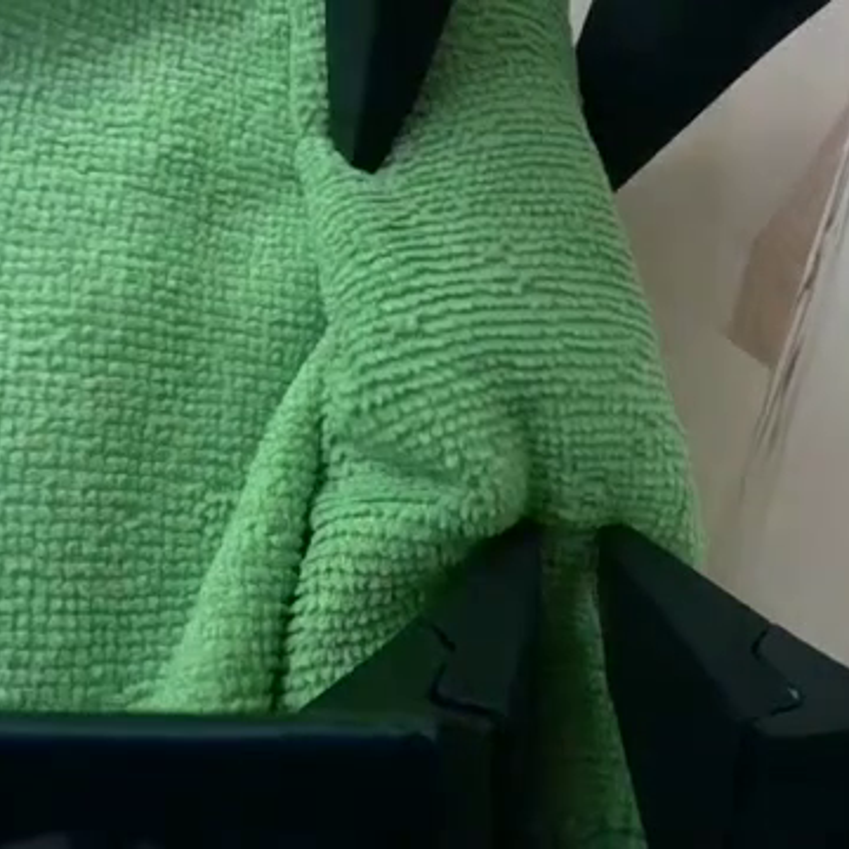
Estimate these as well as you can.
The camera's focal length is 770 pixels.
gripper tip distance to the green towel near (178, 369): 61mm
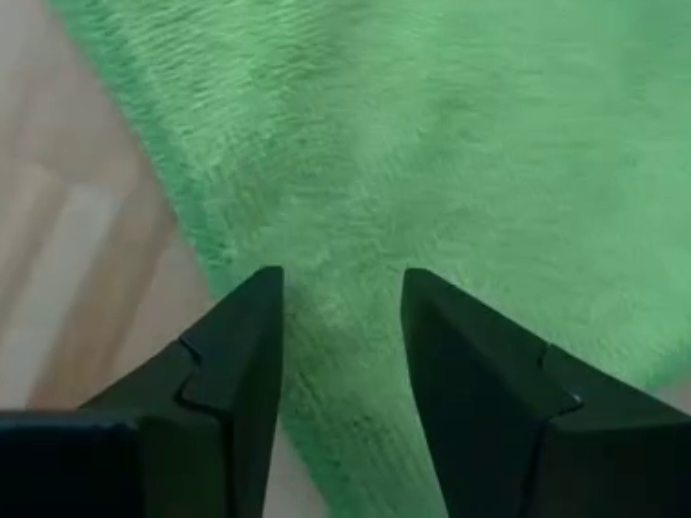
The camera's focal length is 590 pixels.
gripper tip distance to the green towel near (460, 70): 58mm
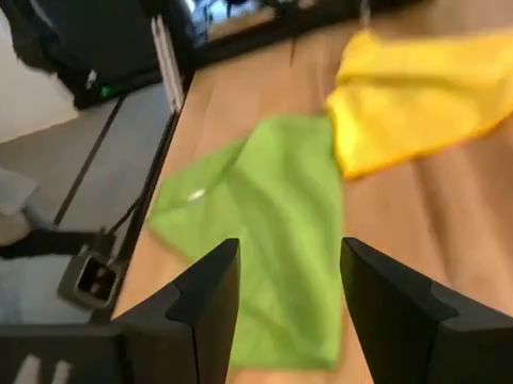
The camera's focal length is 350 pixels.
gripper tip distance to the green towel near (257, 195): 262mm
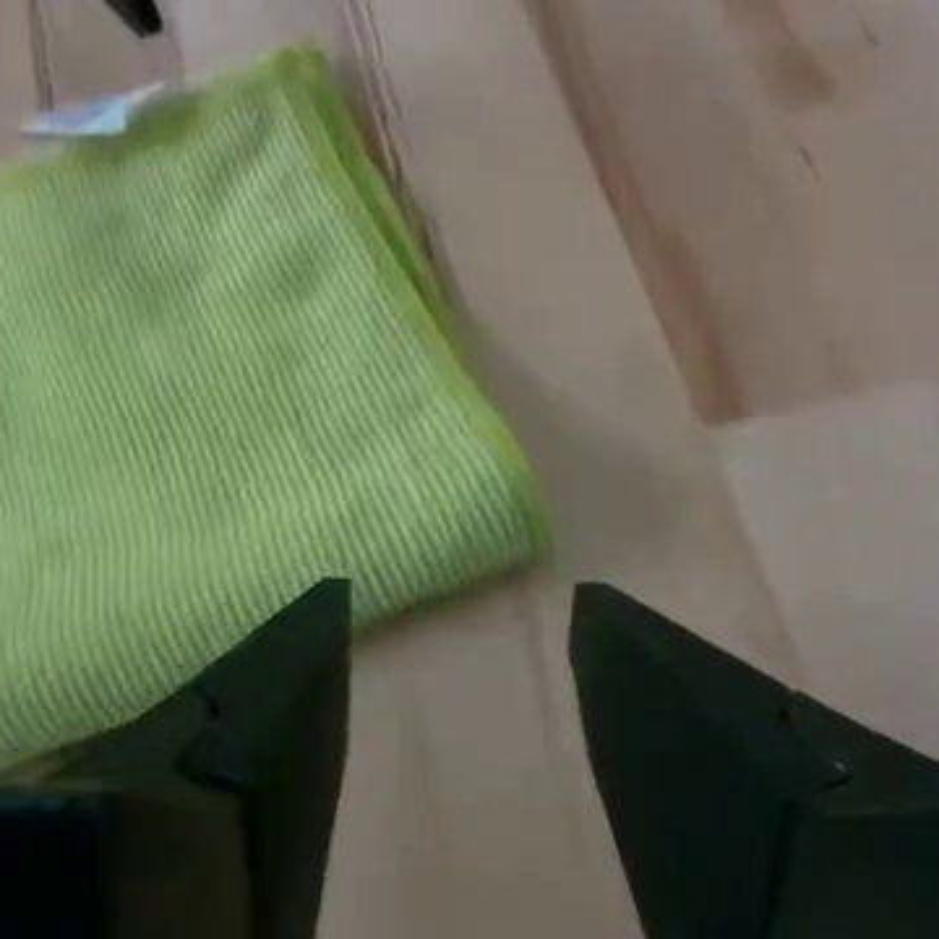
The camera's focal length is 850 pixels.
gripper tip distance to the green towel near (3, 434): 116mm
